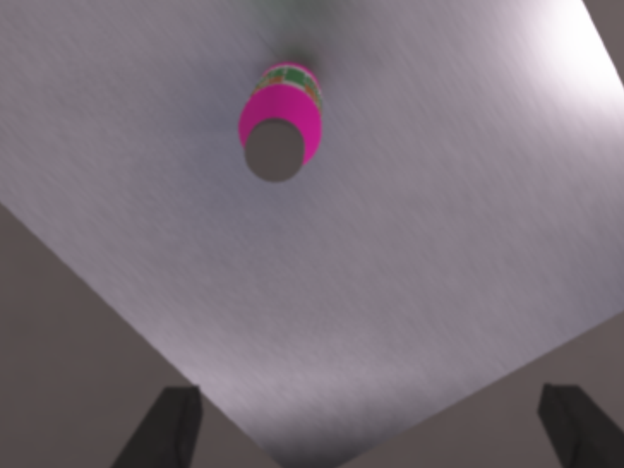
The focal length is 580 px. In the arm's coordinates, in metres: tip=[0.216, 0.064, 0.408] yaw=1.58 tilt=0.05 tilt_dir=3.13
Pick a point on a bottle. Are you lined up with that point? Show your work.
Bottle: at (280, 110)
Going straight down, the gripper lands at: (334, 91)
Error right in the picture ≈ -0.031 m
Error up in the picture ≈ 0.011 m, ignoring height (the point only appears below the landing spot because of the viewpoint)
Picture right, in the arm's axes = (cos(yaw), sin(yaw)) = (cos(1.58), sin(1.58)) = (-0.009, 1.000)
Picture up, in the arm's axes = (-sin(yaw), cos(yaw)) = (-1.000, -0.009)
Move = error right × picture right + error up × picture up = -0.031 × (-0.009, 1.000) + 0.011 × (-1.000, -0.009) = (-0.011, -0.031) m
Target = tip + move = (0.216, 0.064) + (-0.011, -0.031) = (0.205, 0.033) m
Length of the move = √((-0.011)² + (-0.031)²) = 0.033 m
Lined up (within 0.02 m)? 0.033 ≥ 0.02, so no
